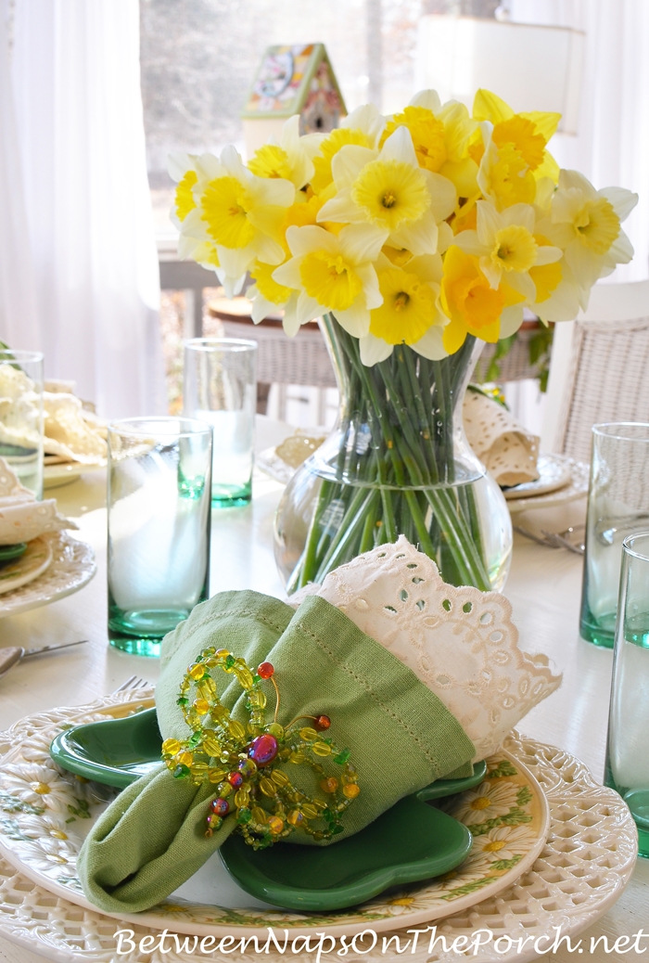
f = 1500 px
Prompt: teleop here, will the drinking glass at (156,527) fit between the pads at 3.3 cm open? Answer yes or no.
Response: No.

Prompt: Who's closer to the camera, the beaded butterfly napkin ring or the clear glass vase?
Response: The beaded butterfly napkin ring.

Prompt: Guess the length of the drinking glass at (156,527).
Response: 14.4 cm.

